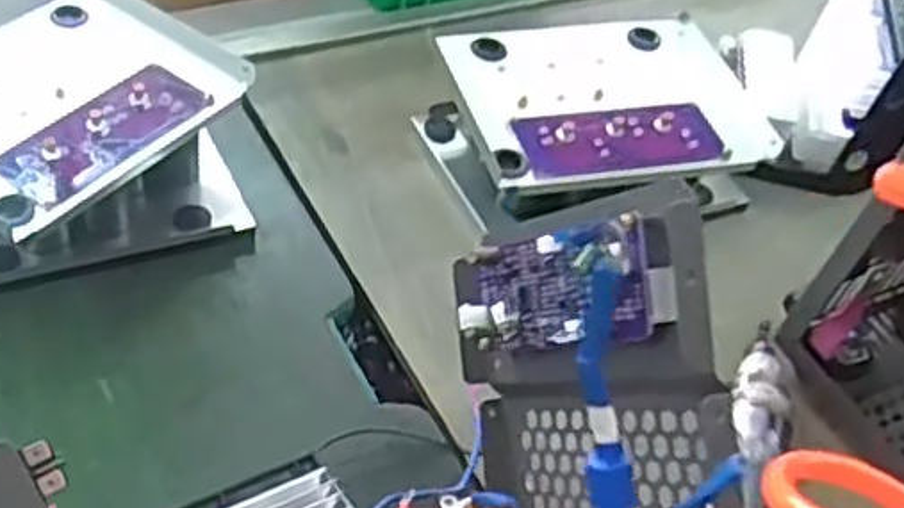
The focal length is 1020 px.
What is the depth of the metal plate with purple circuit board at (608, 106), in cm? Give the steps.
Endpoints: (437, 39), (780, 150)
Actual size: about 23.8 cm
Apparent size = sqrt((780 - 437)^2 + (150 - 39)^2) = 361 px
Depth = focal length * actual size / apparent size = 1020 * 23.8 / 361 = 67.2 cm
